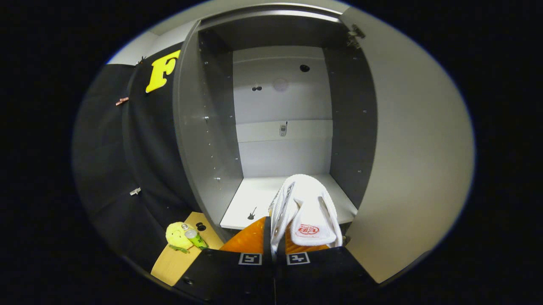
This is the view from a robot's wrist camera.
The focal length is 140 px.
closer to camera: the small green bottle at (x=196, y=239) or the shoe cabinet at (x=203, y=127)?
It looks like the shoe cabinet is nearer.

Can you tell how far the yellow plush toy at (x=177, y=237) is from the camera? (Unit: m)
Somewhere near 0.39 m.

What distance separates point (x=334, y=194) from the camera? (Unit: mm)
Estimated at 353 mm.

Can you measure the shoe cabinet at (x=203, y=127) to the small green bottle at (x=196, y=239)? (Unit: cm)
roughly 48 cm

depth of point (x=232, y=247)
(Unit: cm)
The camera is 8 cm from point (x=232, y=247).

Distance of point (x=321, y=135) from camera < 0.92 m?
yes

